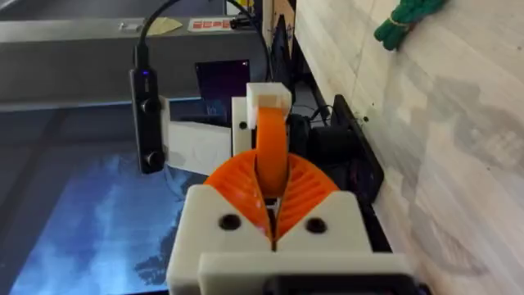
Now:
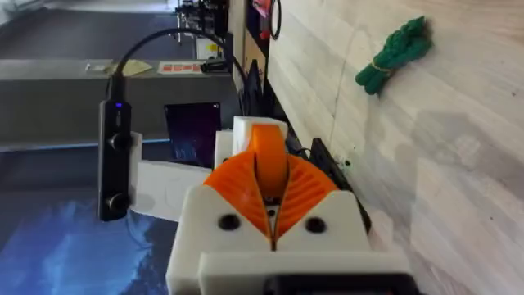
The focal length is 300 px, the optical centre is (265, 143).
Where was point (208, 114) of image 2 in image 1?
[237, 72]
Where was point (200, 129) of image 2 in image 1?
[229, 86]
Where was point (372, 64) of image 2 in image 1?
[390, 18]
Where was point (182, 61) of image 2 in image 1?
[212, 17]
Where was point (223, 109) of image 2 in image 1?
[252, 66]
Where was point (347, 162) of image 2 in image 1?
[366, 118]
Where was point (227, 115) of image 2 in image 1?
[256, 72]
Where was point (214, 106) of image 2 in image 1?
[244, 63]
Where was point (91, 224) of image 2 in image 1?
[133, 176]
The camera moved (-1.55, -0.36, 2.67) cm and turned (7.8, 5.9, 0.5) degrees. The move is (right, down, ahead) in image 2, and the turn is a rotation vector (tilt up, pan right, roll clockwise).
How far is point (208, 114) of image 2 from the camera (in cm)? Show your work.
In image 1: (237, 72)
Lens distortion: small
Without the rotation = (237, 72) rotated by (-7.8, -5.9, -0.5) degrees = (206, 114)
Parallax in x = 206 - 208 = -2 px, too small to triangulate
Depth: about 204.6 cm
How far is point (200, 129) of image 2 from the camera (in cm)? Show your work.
In image 1: (229, 86)
Lens distortion: small
Without the rotation = (229, 86) rotated by (-7.8, -5.9, -0.5) degrees = (198, 127)
Parallax in x = 198 - 200 = -2 px, too small to triangulate
Depth: about 209.7 cm
